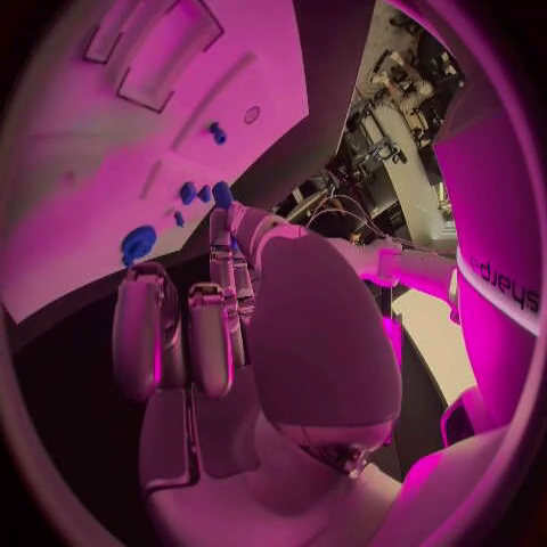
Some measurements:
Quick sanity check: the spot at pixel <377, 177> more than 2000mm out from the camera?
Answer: No.
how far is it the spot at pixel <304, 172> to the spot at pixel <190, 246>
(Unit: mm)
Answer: 455mm.
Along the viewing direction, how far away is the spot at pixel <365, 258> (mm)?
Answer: 414mm.
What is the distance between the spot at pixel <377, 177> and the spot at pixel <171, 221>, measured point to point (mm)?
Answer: 1615mm.
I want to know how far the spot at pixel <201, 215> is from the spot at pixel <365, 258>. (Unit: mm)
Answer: 460mm.
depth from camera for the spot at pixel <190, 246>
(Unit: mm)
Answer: 431mm.
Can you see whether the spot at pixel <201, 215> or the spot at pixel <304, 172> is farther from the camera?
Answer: The spot at pixel <304, 172>.
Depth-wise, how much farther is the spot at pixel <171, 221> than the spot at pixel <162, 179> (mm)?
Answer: 93mm.
